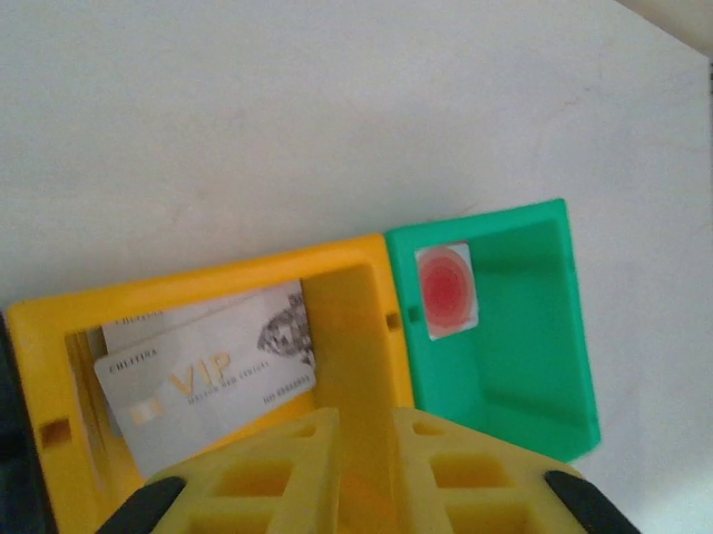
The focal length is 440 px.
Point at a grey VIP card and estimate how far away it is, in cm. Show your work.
Location: (206, 384)
Edges: (117, 420), (304, 340)
Size in pixels = √((304 − 117)² + (420 − 340)²) = 203 px
Real size ≈ 8.6 cm
Depth = focal length × real size / size in pixels = 440 × 8.6 / 203 = 18.6 cm
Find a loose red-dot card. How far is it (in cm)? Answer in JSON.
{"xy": [446, 289], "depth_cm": 27.0}
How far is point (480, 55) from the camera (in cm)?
31.3
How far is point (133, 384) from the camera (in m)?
0.176
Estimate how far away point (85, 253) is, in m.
0.182
